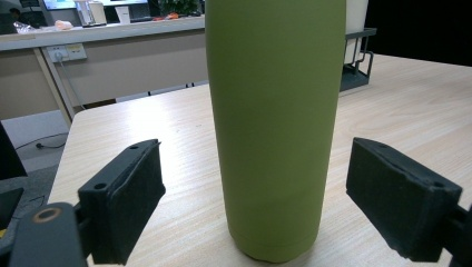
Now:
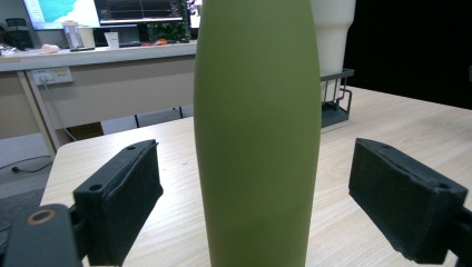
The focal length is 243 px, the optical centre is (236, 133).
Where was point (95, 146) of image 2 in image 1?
[108, 112]
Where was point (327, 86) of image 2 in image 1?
[347, 46]
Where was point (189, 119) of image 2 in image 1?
[202, 87]
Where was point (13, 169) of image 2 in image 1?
[37, 145]
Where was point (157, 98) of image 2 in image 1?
[170, 74]
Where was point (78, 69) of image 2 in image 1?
[91, 45]
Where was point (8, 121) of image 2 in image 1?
[29, 98]
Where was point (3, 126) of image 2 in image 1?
[25, 103]
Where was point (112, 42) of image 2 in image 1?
[124, 17]
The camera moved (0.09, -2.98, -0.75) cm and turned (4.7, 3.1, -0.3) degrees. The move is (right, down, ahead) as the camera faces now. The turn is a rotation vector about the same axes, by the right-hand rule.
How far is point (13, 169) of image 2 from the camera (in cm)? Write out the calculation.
In image 1: (37, 145)
Lens distortion: small
Without the rotation = (37, 145) rotated by (-4.7, -3.1, 0.3) degrees = (12, 165)
Parallax in y = 165 − 169 = -4 px, too small to triangulate
Depth ≈ 160.8 cm
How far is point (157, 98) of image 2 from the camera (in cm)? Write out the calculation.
In image 1: (170, 74)
Lens distortion: small
Without the rotation = (170, 74) rotated by (-4.7, -3.1, 0.3) degrees = (157, 94)
Parallax in y = 94 − 98 = -4 px, too small to triangulate
Depth ≈ 164.8 cm
